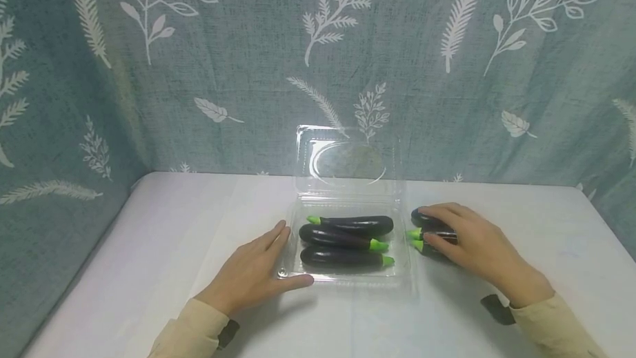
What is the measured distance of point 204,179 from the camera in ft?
2.522

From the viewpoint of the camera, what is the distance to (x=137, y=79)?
0.640 meters

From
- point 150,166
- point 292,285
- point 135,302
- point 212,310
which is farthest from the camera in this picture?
point 150,166

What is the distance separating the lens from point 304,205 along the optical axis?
0.685 meters

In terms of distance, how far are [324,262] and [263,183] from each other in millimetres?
254

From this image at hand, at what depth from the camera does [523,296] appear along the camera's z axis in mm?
414

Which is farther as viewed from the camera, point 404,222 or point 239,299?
point 404,222

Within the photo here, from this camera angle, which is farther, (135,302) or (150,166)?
(150,166)

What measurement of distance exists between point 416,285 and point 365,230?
0.434 ft

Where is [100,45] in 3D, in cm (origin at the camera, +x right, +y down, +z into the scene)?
(-36.5, -24.9, 56.1)

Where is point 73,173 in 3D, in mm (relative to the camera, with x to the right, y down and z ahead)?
(-377, -11, 539)

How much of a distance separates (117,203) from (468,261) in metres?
0.644

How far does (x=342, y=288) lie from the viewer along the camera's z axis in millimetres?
577

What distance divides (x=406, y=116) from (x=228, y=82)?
36.6 centimetres

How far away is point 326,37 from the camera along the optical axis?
577mm

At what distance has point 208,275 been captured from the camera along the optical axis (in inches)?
24.00

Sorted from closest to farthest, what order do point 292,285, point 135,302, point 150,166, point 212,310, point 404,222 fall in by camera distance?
point 212,310 < point 292,285 < point 135,302 < point 404,222 < point 150,166

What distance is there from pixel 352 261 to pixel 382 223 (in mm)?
97

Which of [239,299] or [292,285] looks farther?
[292,285]

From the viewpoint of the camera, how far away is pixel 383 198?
70.2 centimetres

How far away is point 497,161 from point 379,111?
29.5 centimetres

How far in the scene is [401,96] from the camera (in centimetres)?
64.5

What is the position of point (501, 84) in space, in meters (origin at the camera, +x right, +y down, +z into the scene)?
(0.352, -0.200, 0.607)
